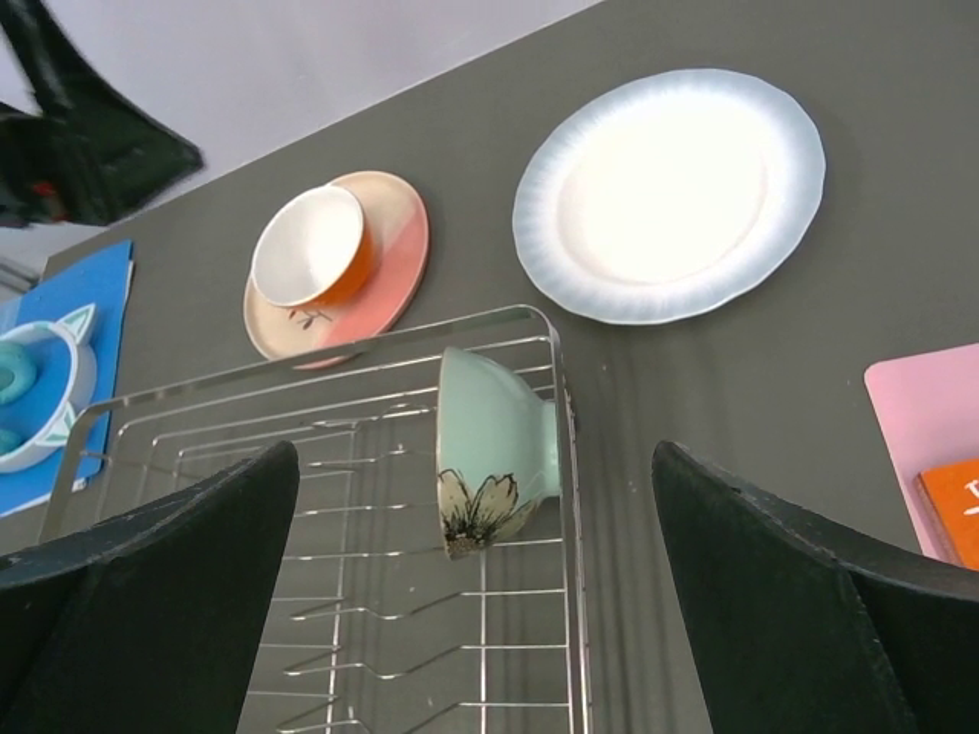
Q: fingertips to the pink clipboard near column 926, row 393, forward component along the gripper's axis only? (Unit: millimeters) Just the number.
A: 122
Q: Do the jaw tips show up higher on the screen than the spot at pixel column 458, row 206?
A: no
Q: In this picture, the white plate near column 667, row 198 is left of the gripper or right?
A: right
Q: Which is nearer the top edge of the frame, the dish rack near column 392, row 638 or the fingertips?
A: the fingertips
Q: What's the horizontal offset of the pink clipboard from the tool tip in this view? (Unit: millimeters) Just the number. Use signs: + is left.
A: -248
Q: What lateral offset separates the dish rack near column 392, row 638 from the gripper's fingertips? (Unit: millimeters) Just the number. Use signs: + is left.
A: +63
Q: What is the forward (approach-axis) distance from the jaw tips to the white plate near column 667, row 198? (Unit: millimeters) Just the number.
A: 291
